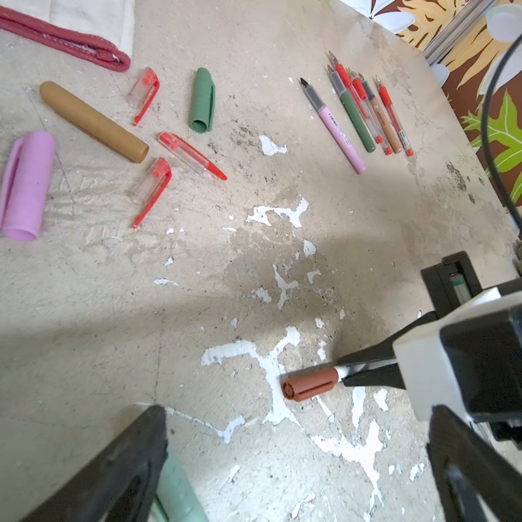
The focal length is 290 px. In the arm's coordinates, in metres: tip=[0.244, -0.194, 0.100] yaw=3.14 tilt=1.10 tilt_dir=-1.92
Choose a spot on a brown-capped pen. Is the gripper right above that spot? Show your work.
Brown-capped pen: pixel (312, 384)
Spot straight below the gripper: (209, 430)
Gap right in the image ~ 0.063 m
Gap up in the image ~ 0.025 m
Image right, in the arm's axes = (cos(yaw), sin(yaw)) = (cos(3.14), sin(3.14)) = (-1.000, 0.002)
Image up, in the arm's axes = (-sin(yaw), cos(yaw)) = (-0.002, -1.000)
Move = gap right * image right + gap up * image up = 0.063 * (-1.000, 0.002) + 0.025 * (-0.002, -1.000) = (-0.063, -0.025) m
Goal = tip + move = (0.244, -0.194) + (-0.063, -0.025) = (0.181, -0.219) m
Distance to move = sqrt((-0.063)**2 + (-0.025)**2) = 0.068 m
Lined up (within 0.02 m)? 0.068 >= 0.02, so no
